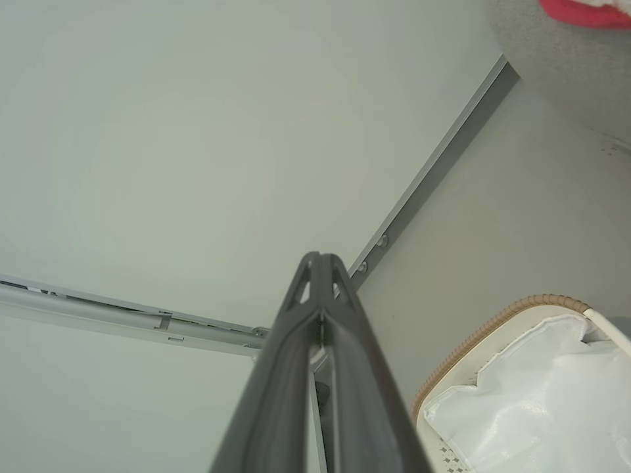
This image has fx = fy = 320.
Operator: Estimate how far from the lens the spot at pixel (236,252) is.
1. 29.1 inches 2. 67.5 inches 3. 19.1 inches 4. 44.3 inches
Robot: 1
Operator: How far away does the spot at pixel (328,239) sit from the point where this was shot?
1. 13.7 inches 2. 29.5 inches
Robot: 2
Operator: Is the spot at pixel (534,156) more remote from the camera than the spot at pixel (51,315)?
1. No 2. Yes
Robot: 1
Operator: what is distance of the spot at pixel (397,307) to the camera
1. 18.1 inches 2. 11.6 inches 3. 44.1 inches 4. 28.3 inches
Robot: 4
